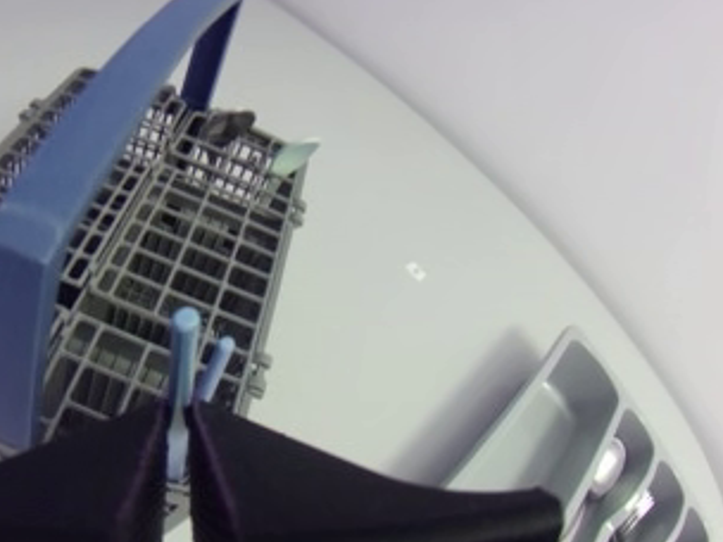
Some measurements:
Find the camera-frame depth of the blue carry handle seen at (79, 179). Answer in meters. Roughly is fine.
0.10m.
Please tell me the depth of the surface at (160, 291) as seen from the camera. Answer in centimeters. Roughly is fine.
The depth is 20cm.
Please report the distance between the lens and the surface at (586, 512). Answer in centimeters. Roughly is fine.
About 41cm.
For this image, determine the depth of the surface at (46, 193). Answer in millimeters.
98mm from the camera.
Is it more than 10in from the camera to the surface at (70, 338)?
no
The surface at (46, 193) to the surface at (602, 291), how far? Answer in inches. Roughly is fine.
Roughly 27in in a straight line.
